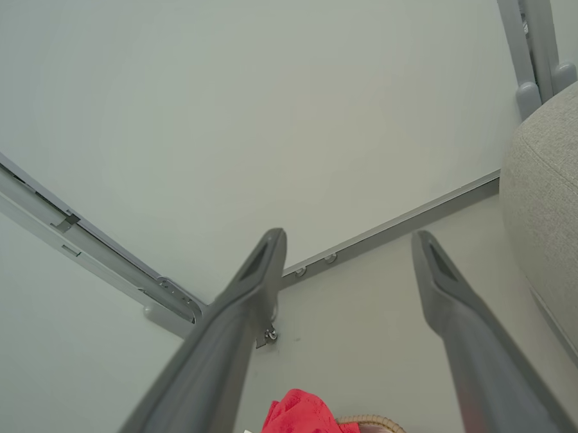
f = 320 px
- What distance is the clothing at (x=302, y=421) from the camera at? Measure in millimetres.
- about 426 mm
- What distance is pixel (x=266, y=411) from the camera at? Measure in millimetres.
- about 681 mm
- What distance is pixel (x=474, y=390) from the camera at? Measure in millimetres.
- about 60 mm
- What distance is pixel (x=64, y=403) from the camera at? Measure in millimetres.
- about 594 mm
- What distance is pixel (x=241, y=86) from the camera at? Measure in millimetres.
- about 585 mm
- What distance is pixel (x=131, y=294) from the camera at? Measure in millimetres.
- about 782 mm
